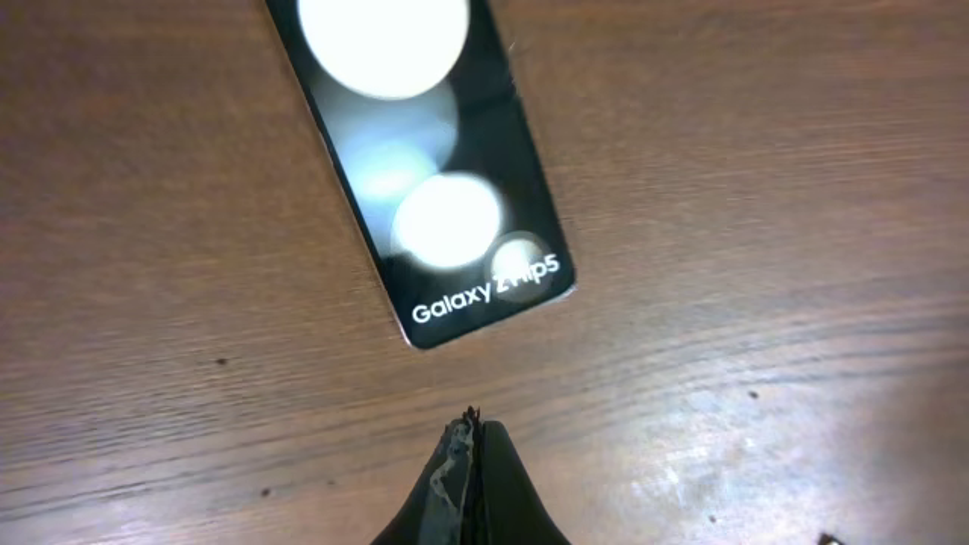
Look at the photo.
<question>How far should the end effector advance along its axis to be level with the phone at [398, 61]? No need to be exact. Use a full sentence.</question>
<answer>The approach-axis offset between the TCP and the phone is 12 cm.</answer>
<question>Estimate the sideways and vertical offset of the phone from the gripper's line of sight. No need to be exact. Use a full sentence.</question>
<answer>Pointing the fingers straight at the phone calls for a shift of 3 cm left and 6 cm up.</answer>
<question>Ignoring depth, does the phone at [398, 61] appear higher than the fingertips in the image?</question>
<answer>Yes.</answer>
